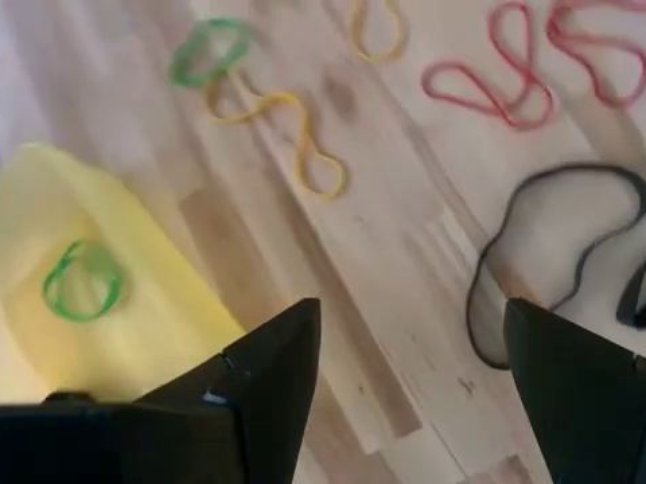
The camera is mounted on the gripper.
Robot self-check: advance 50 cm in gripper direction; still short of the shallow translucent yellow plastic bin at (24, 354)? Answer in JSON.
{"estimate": false}
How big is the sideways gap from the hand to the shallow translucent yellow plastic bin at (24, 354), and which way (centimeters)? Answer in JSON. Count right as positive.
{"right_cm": -31.3}
